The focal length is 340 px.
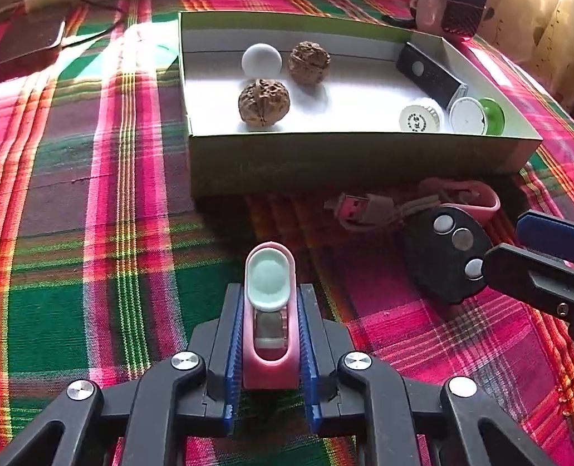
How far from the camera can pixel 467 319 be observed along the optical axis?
142 millimetres

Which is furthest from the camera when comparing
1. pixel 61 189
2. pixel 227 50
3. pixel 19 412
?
pixel 227 50

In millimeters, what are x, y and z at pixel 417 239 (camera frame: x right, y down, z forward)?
(59, 4, 149)

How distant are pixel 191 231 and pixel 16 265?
0.275 feet

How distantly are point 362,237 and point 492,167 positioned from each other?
0.12 m

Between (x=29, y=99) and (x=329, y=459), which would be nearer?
(x=329, y=459)

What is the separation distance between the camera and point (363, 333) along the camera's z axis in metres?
0.13

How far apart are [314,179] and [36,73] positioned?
22.8cm

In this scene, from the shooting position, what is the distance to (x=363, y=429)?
0.06 metres

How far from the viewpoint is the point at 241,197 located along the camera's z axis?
158mm

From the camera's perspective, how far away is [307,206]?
0.533ft

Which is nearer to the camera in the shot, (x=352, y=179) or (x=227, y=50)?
(x=352, y=179)

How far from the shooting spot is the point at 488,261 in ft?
0.39

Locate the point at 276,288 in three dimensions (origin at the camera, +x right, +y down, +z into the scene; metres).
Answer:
(-0.003, 0.018, 0.111)

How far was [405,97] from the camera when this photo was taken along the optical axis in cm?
24.2

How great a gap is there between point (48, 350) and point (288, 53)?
25.6 centimetres

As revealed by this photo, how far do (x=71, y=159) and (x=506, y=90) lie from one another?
434 mm

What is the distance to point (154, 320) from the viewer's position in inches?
4.70

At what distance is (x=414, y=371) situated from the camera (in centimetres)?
12.5

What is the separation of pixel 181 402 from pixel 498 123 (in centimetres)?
25.7

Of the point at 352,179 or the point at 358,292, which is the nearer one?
the point at 358,292

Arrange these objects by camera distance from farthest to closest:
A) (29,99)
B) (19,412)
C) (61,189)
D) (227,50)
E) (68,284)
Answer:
1. (227,50)
2. (29,99)
3. (61,189)
4. (68,284)
5. (19,412)

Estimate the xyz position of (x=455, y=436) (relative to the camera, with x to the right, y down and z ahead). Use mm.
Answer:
(36, 43, 57)
